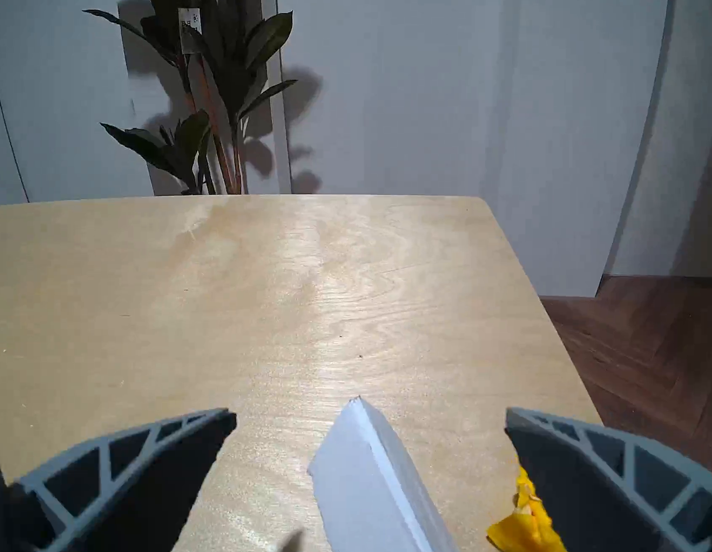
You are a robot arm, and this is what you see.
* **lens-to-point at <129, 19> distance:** 1.3 m
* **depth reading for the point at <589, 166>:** 1.4 m
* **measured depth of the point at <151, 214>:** 0.5 m
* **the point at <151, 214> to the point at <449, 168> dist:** 1.3 m
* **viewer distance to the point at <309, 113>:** 1.6 m
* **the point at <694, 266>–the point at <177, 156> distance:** 2.2 m
